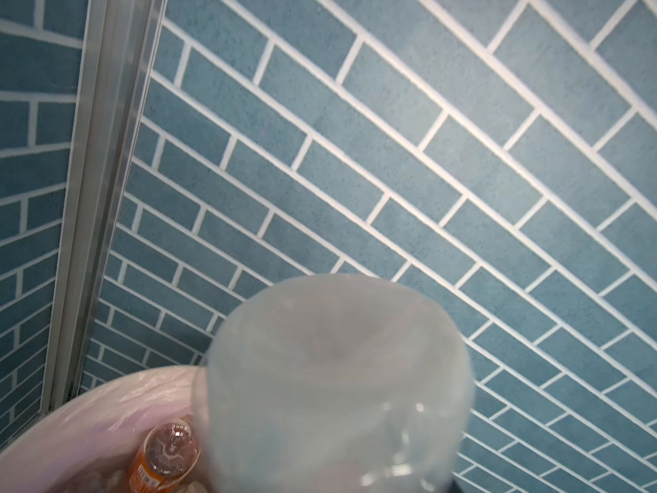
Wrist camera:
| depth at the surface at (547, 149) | 10 inches |
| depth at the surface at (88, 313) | 15 inches |
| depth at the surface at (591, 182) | 10 inches |
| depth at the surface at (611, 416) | 14 inches |
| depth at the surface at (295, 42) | 10 inches |
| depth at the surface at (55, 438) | 8 inches |
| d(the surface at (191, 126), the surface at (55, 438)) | 11 inches |
